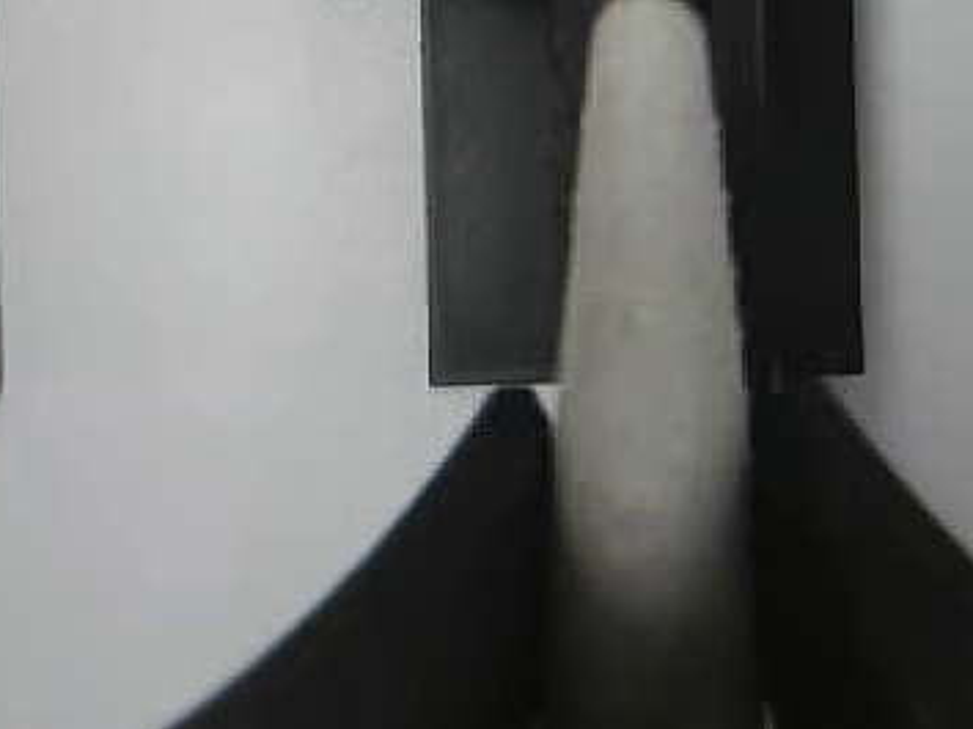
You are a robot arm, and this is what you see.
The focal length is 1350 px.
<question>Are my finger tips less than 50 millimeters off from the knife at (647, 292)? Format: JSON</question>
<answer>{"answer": true}</answer>
